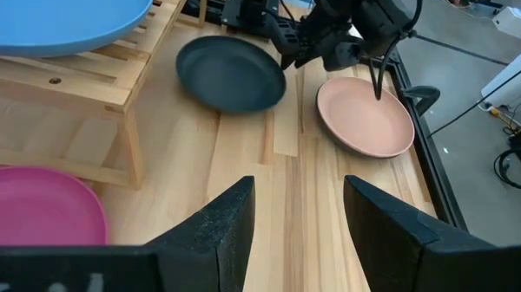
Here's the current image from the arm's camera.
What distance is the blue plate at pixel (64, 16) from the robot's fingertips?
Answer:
28.8 centimetres.
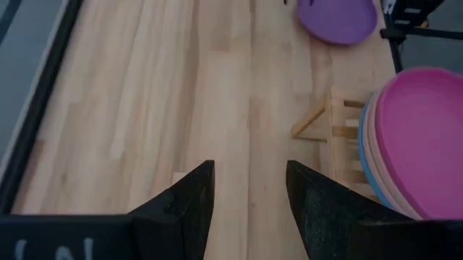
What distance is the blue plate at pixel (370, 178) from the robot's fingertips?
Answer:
18.5 centimetres.
